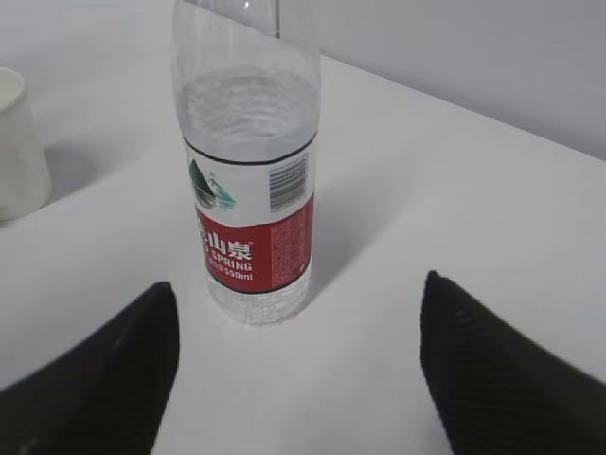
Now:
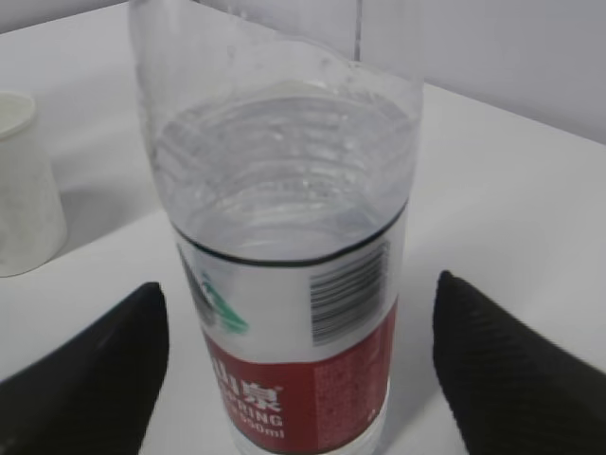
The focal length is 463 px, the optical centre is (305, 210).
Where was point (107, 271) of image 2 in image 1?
[93, 211]
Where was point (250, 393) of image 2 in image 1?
[233, 249]
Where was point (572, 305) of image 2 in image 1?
[427, 212]
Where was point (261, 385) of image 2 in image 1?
[241, 242]
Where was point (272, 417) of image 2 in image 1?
[245, 264]
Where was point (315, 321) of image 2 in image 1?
[272, 197]
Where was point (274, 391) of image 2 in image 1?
[248, 245]
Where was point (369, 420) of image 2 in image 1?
[300, 271]
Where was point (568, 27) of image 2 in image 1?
[432, 18]
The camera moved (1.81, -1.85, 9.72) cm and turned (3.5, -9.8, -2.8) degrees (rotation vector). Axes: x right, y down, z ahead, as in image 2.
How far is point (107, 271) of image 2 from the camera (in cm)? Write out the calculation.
In image 1: (93, 211)
Lens distortion: small
Corrected for the turn = (93, 211) rotated by (-3.5, 9.8, 2.8) degrees = (182, 231)
Parallax in x = 182 - 107 = 75 px
Pixels from centre = 182 - 305 = -123 px
Depth = (focal length * move right - pixels from centre * move ahead) / parallax = (463 * 1.81 - (-123) * 9.72) / 75 = (838.03 - (-1195.56)) / 75 = 2033.59 / 75 = 27.1 cm
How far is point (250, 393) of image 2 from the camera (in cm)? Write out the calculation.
In image 1: (233, 249)
Lens distortion: small
Corrected for the turn = (233, 249) rotated by (-3.5, 9.8, 2.8) degrees = (310, 275)
Parallax in y = 275 - 393 = -118 px
Pixels from centre = 275 - 210 = 65 px
Depth = (focal length * move down - pixels from centre * move ahead) / parallax = (463 * (-1.85) - 65 * 9.72) / (-118) = (-856.55 - 631.8) / (-118) = -1488.35 / (-118) = 12.6 cm
